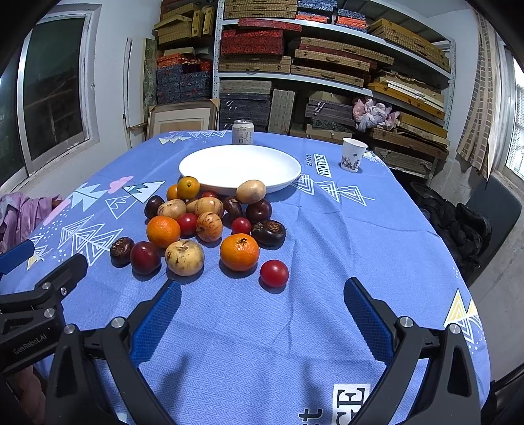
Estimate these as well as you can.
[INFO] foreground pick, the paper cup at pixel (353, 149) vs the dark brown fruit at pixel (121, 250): The dark brown fruit
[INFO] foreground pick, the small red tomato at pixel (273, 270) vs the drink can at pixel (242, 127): The small red tomato
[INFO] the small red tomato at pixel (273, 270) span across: 3.1 cm
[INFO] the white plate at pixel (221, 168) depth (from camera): 44.8 cm
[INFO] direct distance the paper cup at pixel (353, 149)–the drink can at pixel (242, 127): 31.8 cm
